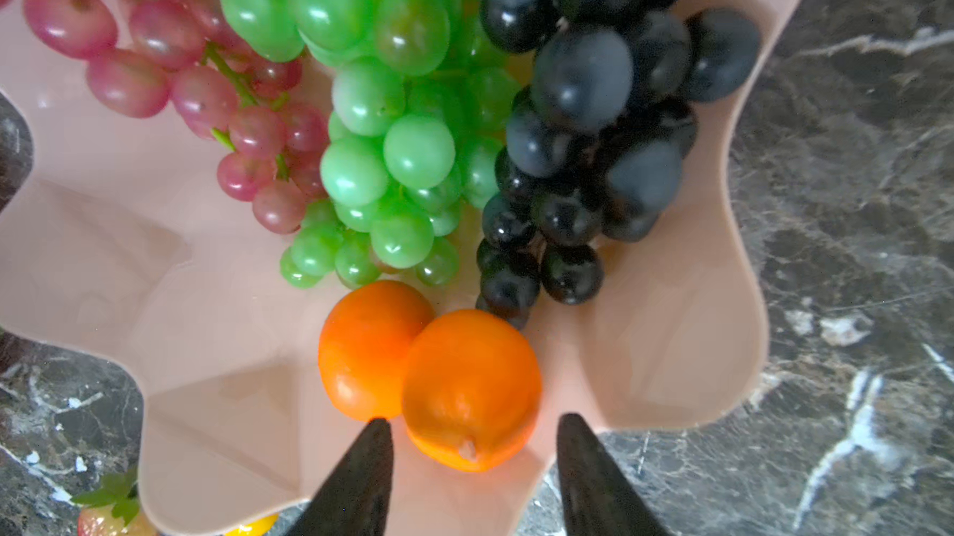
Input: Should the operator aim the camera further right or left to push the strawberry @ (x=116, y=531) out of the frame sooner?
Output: Right
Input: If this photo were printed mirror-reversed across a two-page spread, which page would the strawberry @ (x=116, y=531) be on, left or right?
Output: Right
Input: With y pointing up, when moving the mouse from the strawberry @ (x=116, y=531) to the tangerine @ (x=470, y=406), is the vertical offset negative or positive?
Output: Positive
